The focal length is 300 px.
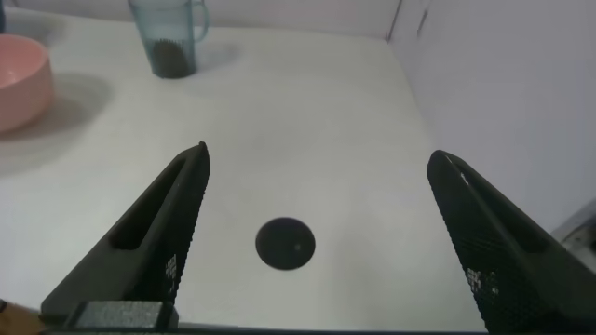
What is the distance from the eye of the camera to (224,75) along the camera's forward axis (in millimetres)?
503

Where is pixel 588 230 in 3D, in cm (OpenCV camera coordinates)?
(22.2, 4.5, 22.7)

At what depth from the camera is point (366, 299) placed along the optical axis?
0.888 feet

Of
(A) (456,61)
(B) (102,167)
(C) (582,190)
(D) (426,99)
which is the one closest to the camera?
(C) (582,190)

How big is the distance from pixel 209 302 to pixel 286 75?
1.263 feet

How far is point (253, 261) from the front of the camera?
0.936 feet

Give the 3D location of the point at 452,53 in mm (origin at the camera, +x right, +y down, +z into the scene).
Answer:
(216, -162, 414)

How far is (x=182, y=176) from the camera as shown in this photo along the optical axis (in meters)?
0.099

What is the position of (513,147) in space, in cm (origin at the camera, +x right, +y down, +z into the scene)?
(21.2, -2.3, 29.1)

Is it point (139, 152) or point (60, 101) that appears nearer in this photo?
point (139, 152)

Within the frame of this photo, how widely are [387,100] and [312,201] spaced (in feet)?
0.835

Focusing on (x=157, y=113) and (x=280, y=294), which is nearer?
(x=280, y=294)

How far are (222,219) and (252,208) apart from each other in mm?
34

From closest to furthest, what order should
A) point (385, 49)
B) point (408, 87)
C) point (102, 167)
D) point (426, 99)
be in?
point (102, 167), point (426, 99), point (408, 87), point (385, 49)

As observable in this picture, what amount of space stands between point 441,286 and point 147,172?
0.332 m

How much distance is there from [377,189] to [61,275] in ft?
1.062

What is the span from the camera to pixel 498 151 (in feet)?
1.017

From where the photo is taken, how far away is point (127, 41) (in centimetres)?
55.6

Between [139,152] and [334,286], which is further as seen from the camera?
[139,152]

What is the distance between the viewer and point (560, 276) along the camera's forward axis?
0.072 m

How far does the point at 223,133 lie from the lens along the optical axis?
1.321 feet

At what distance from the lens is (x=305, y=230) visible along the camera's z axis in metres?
0.313

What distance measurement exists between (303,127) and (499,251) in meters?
0.356
